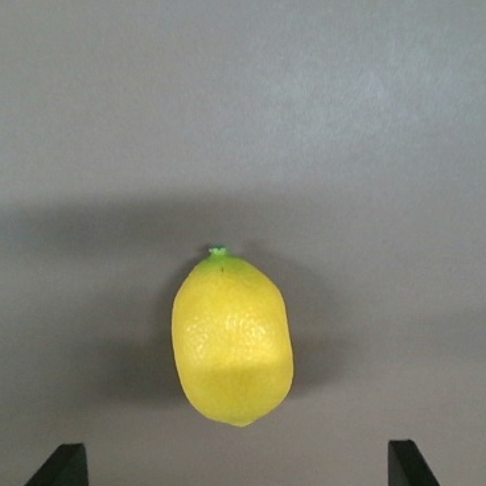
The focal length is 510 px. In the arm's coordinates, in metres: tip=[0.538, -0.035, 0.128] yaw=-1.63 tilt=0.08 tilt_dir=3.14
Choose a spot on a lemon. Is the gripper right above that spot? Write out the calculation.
Lemon: at (231, 338)
Going straight down, the gripper lands at: (246, 358)
Gap right in the image ≈ -0.007 m
Gap up in the image ≈ 0.010 m
Image right, in the arm's axes = (cos(yaw), sin(yaw)) = (cos(-1.63), sin(-1.63)) = (-0.059, -0.998)
Image up, in the arm's axes = (-sin(yaw), cos(yaw)) = (0.998, -0.059)
Move = gap right × image right + gap up × image up = -0.007 × (-0.059, -0.998) + 0.010 × (0.998, -0.059) = (0.010, 0.006) m
Target = tip + move = (0.538, -0.035) + (0.010, 0.006) = (0.548, -0.029) m
Length of the move = √(0.010² + 0.006²) = 0.012 m
Lined up (within 0.02 m)? 0.012 < 0.02, so yes
